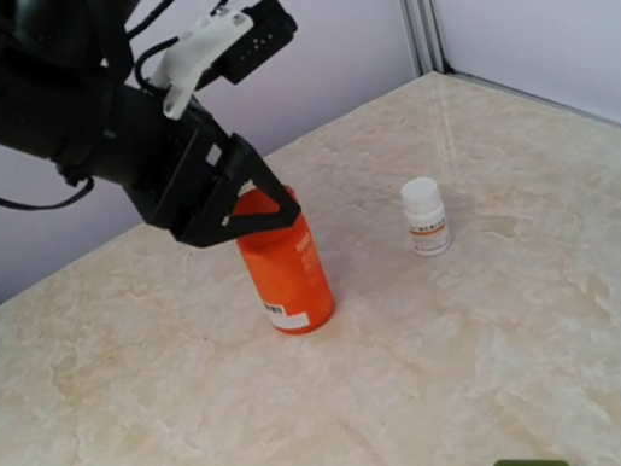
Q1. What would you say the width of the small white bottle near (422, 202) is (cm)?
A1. Roughly 3.0 centimetres

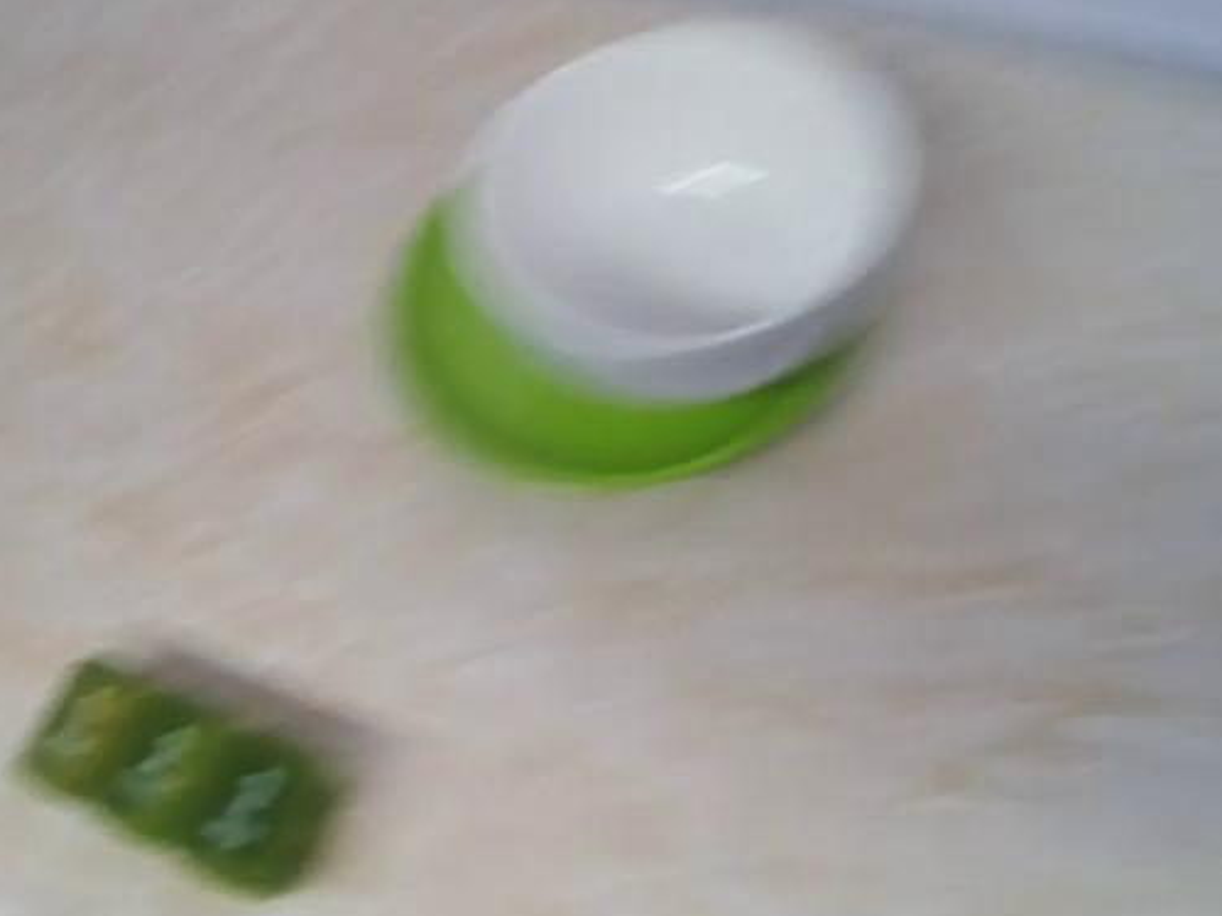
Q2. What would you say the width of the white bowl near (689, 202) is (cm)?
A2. Roughly 12.2 centimetres

